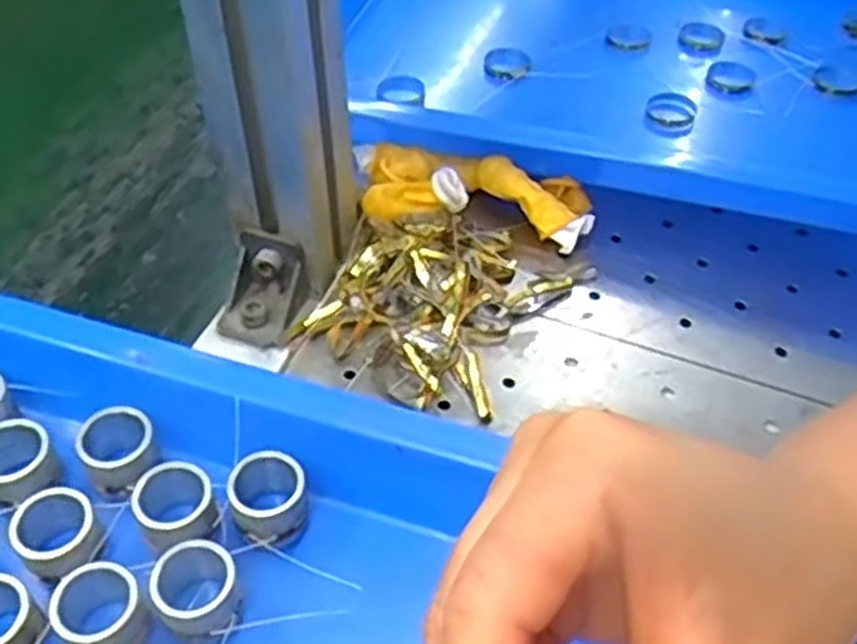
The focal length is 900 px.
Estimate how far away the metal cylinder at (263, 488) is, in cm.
30.0
